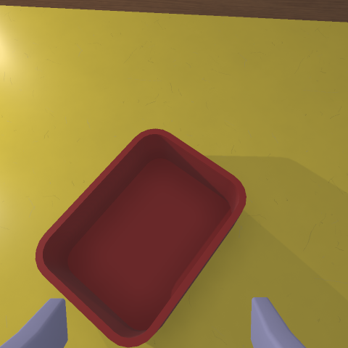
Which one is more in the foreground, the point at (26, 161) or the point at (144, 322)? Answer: The point at (144, 322).
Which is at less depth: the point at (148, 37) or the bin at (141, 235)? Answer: The bin at (141, 235).
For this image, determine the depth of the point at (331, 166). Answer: 37.5 cm.
